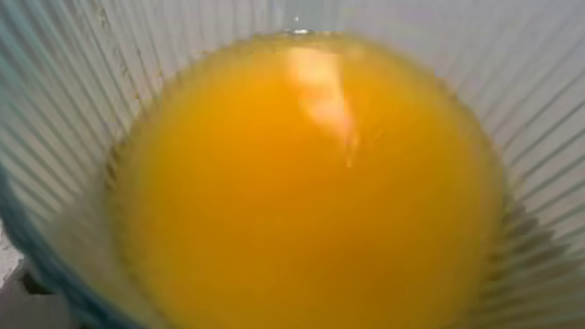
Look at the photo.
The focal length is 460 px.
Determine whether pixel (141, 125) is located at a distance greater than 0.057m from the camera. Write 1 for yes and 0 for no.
1

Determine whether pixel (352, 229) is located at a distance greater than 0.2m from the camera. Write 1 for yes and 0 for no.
0

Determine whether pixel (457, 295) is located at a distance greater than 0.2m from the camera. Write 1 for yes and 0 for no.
0

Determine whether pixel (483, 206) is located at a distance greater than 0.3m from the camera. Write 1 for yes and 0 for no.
0

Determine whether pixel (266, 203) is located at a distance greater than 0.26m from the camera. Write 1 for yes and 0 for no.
0

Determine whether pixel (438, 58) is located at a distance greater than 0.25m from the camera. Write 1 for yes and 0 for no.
0

